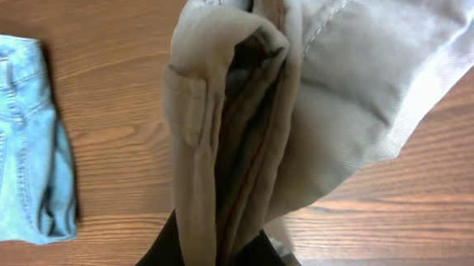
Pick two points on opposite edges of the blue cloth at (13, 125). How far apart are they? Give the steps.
Actual size ≈ 26.7 cm
Opposite edges: (13, 37), (13, 239)
Apparent size = 239 - 37 = 202 px
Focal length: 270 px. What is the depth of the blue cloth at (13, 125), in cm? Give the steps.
Distance = focal length · actual size / apparent size = 270 · 26.7 / 202 = 35.7 cm
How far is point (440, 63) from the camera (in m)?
0.182
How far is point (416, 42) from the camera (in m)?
0.181
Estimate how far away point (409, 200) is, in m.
0.302
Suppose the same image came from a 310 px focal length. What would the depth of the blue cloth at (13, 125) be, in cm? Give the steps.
Distance = focal length · actual size / apparent size = 310 · 26.7 / 202 = 41.0 cm
